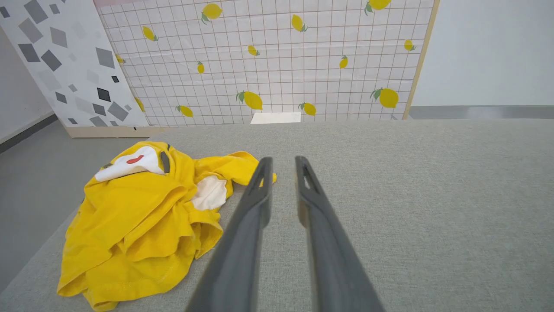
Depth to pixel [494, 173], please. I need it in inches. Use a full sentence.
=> In this image, the depth of pixel [494, 173] is roughly 11.0 in.
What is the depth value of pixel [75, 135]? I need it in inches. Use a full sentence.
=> The z-distance from the camera to pixel [75, 135] is 45.7 in.
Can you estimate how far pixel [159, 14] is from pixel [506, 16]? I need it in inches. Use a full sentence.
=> The distance separating pixel [506, 16] and pixel [159, 14] is roughly 54.5 in.
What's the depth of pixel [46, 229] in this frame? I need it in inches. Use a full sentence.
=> The estimated depth of pixel [46, 229] from the camera is 27.9 in.
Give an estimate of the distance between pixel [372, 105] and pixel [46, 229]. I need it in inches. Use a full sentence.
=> Pixel [372, 105] and pixel [46, 229] sit about 52.6 in from each other.
